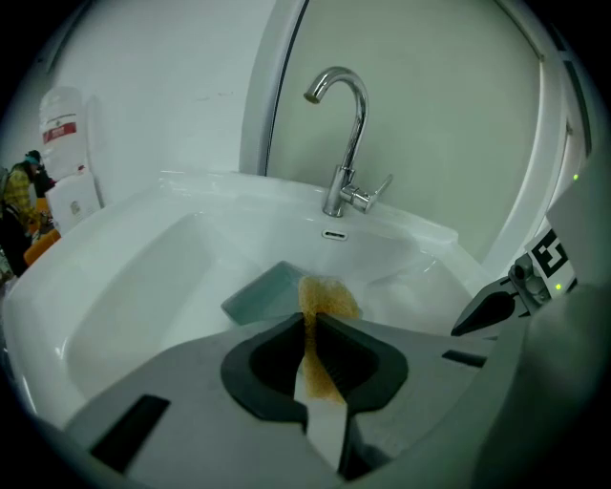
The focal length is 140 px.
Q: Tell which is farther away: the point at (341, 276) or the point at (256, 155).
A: the point at (256, 155)
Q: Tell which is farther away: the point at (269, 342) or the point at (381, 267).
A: the point at (381, 267)
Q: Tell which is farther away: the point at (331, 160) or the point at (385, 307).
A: the point at (331, 160)
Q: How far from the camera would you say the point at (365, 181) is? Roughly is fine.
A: around 44 cm
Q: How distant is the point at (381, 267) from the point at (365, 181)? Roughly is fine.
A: around 29 cm
